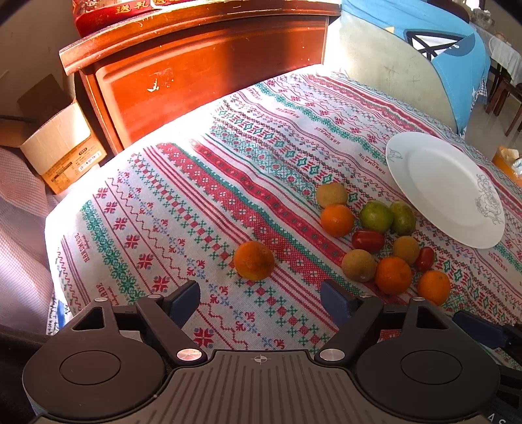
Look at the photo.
Q: If the frame were rotated by two half-turns, where would the orange at (254, 262) sit relative to the red tomato at (368, 240), left or right?
A: Left.
Q: Should someone behind the camera, looking the same way, grab the white plate at (441, 181) with their left or right hand if they want to reach across their body?
A: Left.
Q: Which way should a virtual pan shift the view, left or right, so that the red tomato at (368, 240) drifts toward the centre?
A: Right.
